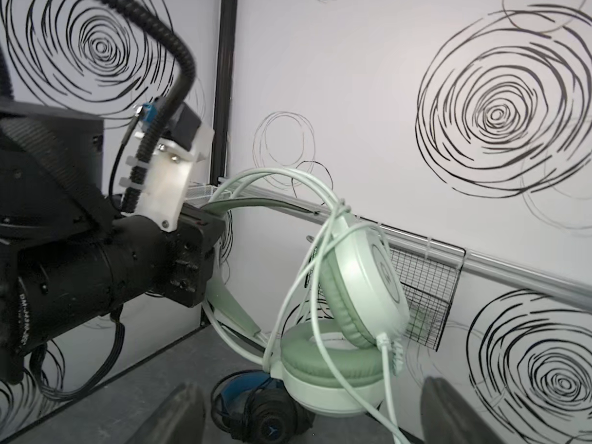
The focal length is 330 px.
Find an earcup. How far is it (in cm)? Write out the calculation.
Location: (356, 333)
Opposite edges: (323, 260), (363, 348)
Span in pixels = sqrt((363 - 323)**2 + (348 - 260)**2) = 97 px
Actual span ~ 7.3 cm
Distance = focal length * actual span / span in pixels = 330 * 7.3 / 97 = 24.8 cm
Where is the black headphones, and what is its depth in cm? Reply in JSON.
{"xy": [255, 412], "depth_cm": 63.6}
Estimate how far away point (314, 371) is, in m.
0.26
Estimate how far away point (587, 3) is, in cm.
51.9
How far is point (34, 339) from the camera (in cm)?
17.6
